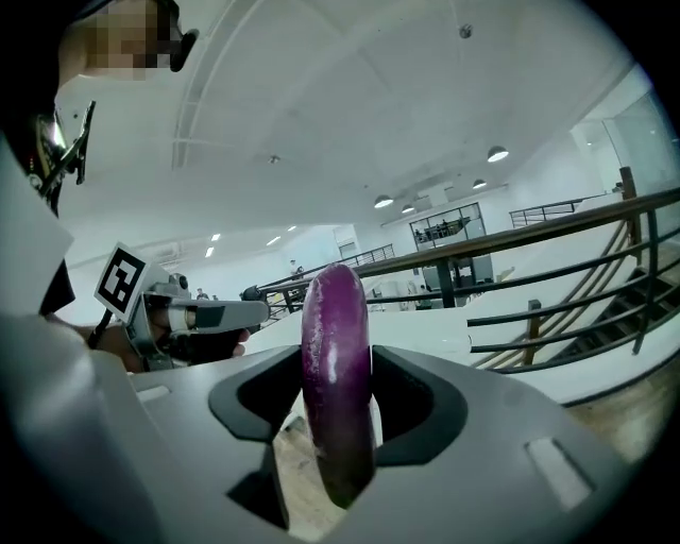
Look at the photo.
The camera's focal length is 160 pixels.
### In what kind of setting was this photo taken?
It was taken indoors, in a spacious white-walled room with a high ceiling and a railing.

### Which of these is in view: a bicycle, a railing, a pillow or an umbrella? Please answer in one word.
Railing

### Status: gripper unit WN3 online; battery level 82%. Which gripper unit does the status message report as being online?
Unit WN3

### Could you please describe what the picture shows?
A gripper holds a purple eggplant between its jaws in a large white room, with a person and another device bearing a black-and-white marker at the left and a railing behind.

### Hey, which is nearer the camera, the purple eggplant @ <336, 362> or the point at <419, 155>?
purple eggplant @ <336, 362>

### If you measured straight from the point at <325, 140> to the purple eggplant @ <336, 362> with a ruler, what would you get (meters)? Roughly is fine.
3.4

